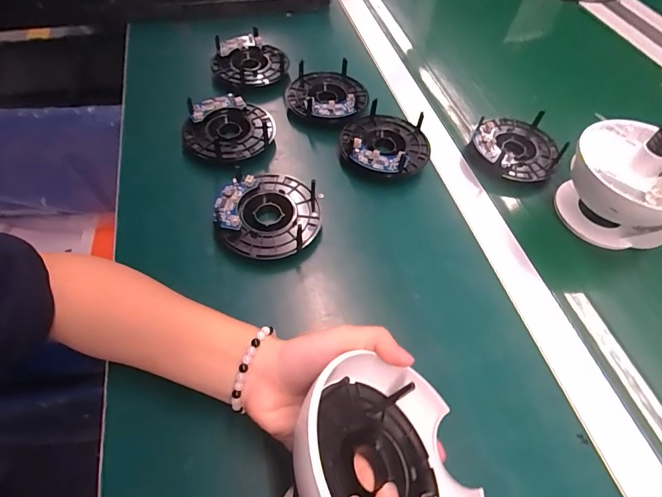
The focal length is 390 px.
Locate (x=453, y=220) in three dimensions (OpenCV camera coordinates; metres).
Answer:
(0.125, -0.029, 0.404)

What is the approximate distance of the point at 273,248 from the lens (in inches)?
14.12

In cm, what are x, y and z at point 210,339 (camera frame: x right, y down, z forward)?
(-8.1, 6.1, 26.2)

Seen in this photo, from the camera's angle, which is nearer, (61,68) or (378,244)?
(378,244)

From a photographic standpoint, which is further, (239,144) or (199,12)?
(199,12)

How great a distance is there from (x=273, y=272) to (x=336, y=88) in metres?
0.275

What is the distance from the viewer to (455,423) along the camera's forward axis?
301 mm

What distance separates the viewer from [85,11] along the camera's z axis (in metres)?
0.564

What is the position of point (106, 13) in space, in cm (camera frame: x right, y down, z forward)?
(-34.1, -35.6, 57.7)

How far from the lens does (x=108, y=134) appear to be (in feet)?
2.390

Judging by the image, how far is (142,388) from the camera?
28.1 cm

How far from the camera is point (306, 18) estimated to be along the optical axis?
61.4cm

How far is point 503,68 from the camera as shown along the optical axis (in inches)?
40.39

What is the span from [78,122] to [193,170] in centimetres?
45.7

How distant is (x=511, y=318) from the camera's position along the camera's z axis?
1.162ft

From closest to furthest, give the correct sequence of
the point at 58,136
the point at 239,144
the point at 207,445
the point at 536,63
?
the point at 207,445
the point at 239,144
the point at 58,136
the point at 536,63

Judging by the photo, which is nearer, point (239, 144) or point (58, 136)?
point (239, 144)

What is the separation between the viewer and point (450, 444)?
0.292 meters

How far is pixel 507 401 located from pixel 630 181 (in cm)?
23.6

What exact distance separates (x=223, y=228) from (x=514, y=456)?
0.297m

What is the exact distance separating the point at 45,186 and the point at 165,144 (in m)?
0.547

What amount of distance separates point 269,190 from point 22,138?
0.634 m

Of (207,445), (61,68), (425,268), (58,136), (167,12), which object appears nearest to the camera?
(207,445)
